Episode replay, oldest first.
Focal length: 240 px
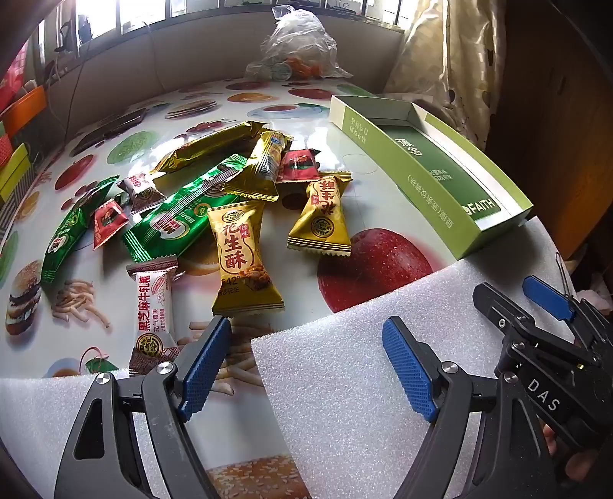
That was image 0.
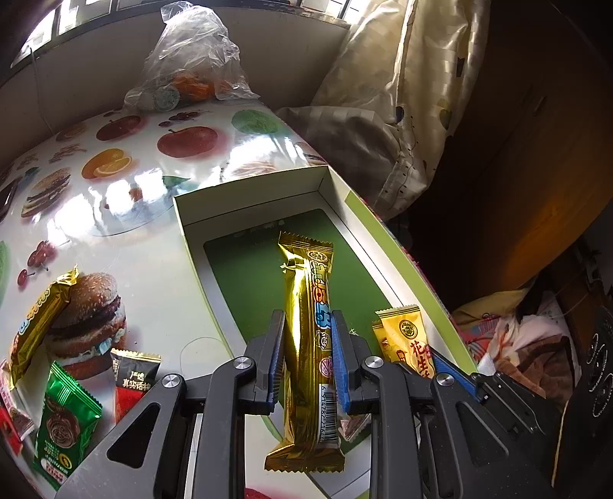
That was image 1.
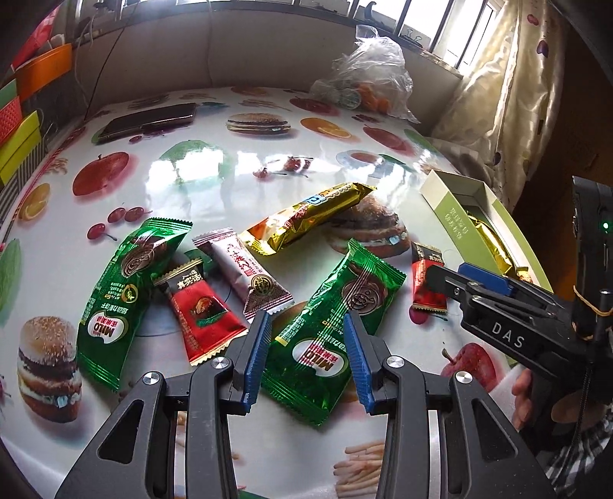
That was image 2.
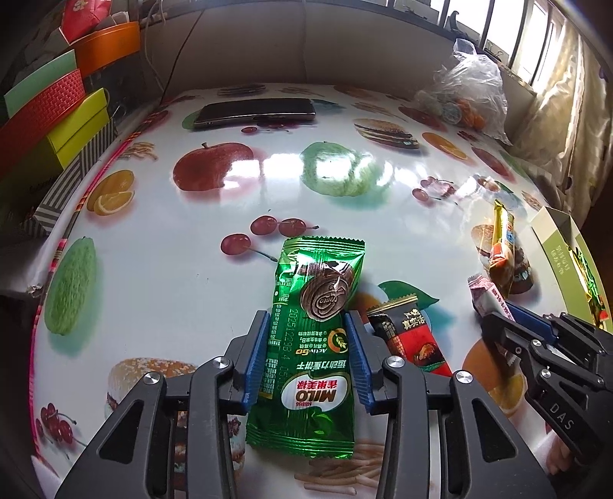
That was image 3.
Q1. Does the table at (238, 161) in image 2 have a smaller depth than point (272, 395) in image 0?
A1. nope

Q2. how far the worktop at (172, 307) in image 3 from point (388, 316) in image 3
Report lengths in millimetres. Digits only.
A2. 130

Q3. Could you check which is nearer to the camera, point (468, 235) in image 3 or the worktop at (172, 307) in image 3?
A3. worktop at (172, 307) in image 3

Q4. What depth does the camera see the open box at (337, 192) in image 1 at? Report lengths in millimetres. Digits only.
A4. 221

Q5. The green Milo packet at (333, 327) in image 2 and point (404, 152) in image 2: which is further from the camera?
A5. point (404, 152) in image 2

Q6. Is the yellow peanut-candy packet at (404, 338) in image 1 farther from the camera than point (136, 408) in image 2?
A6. yep

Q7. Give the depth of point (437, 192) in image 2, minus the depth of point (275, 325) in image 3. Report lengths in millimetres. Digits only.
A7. 131

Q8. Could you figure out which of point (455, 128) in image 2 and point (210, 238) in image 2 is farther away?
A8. point (455, 128) in image 2

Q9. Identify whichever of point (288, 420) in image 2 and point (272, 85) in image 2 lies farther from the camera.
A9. point (272, 85) in image 2

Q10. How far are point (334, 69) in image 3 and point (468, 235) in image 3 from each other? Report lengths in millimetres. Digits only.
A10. 444

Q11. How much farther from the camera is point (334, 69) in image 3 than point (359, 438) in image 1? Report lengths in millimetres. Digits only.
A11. 260

